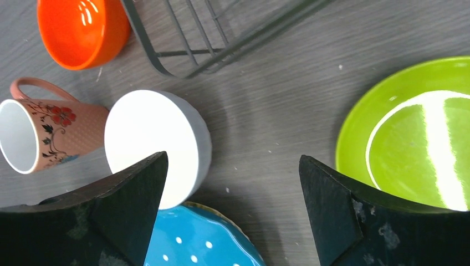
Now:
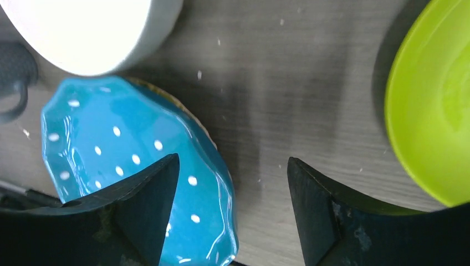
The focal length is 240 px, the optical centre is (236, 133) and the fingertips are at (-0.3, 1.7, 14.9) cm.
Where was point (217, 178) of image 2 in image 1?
[253, 261]
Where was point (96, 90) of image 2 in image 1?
[166, 215]
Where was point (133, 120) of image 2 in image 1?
[190, 230]
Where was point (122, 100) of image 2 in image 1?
[181, 217]
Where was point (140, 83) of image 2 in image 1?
[191, 205]
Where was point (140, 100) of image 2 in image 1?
[195, 216]
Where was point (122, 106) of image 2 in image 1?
[182, 221]
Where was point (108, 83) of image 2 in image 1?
[173, 209]
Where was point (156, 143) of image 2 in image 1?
[207, 243]
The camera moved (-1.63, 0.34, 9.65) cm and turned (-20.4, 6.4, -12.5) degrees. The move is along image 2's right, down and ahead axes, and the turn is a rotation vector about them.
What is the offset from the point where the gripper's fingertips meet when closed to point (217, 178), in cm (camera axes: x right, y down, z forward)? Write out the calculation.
Same point in image 1: (253, 261)
Lens distortion: small, but the shift is too small to rely on once the turn is undone
Estimated depth ≈ 15.5 cm
Right of the camera = (x − centre x) × depth ÷ focal length = (217 − 236) × 15.5 ÷ 240 = -1.2 cm
Down from the camera = (y − centre y) × depth ÷ focal length = (178 − 133) × 15.5 ÷ 240 = 2.9 cm
Offset = (right, down, depth) − fingertips = (-1.2, 2.9, 15.5) − (-0.3, 1.7, 14.9) = (-0.9, 1.2, 0.6) cm
If I closed now, would that point be between the fingertips? maybe
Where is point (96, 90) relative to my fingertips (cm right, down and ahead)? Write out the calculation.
Same point in image 1: (166, 215)
Lens distortion: small
Without the rotation = (166, 215) rotated by (20.4, -6.4, 12.5) degrees = (133, 109)
Parallax in x = 133 − 96 = 37 px
Pixels from centre = 133 − 236 = -103 px
Depth = (focal length × move right − pixels from centre × move ahead) ÷ parallax = (240 × (-1.63) − (-103) × 9.65) ÷ 37 = (-391.2 − (-993.95)) ÷ 37 = 602.75 ÷ 37 = 16.3 cm
Right of the camera = (x − centre x) × depth ÷ focal length = (96 − 236) × 16.3 ÷ 240 = -9.5 cm
Down from the camera = (y − centre y) × depth ÷ focal length = (90 − 133) × 16.3 ÷ 240 = -2.9 cm
Offset = (right, down, depth) − fingertips = (-9.5, -2.9, 16.3) − (-0.3, 1.7, 14.9) = (-9.2, -4.6, 1.4) cm
If I closed now, would that point be between the fingertips? no
